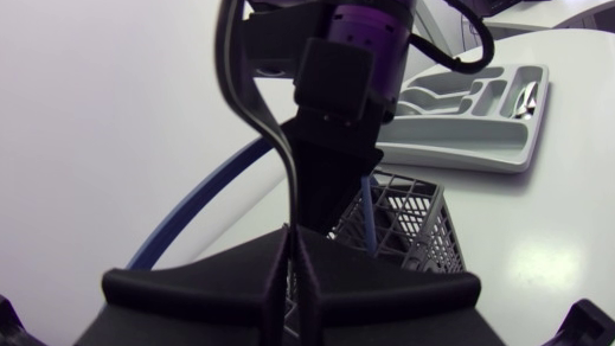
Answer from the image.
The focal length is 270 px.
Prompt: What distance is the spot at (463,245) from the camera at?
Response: approximately 25.1 cm

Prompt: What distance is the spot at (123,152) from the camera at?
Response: approximately 56.5 cm

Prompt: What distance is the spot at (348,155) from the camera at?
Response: approximately 12.6 cm

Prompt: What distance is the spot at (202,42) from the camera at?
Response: approximately 64.6 cm

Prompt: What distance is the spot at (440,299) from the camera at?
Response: approximately 3.9 cm

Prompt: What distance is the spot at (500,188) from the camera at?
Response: approximately 27.1 cm

